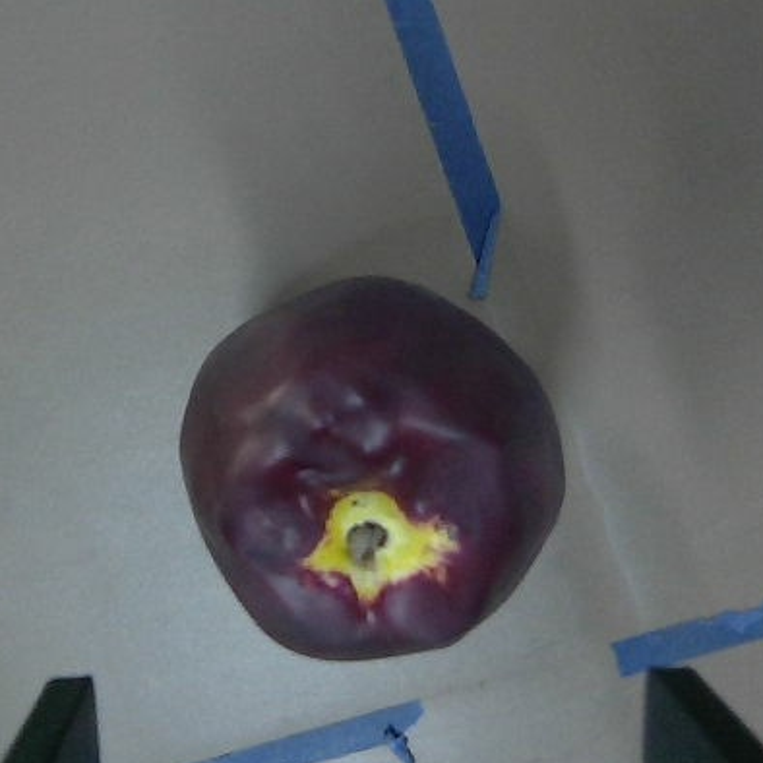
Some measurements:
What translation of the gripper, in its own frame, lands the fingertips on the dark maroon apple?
0.1 cm right, 4.1 cm up and 0.4 cm back.
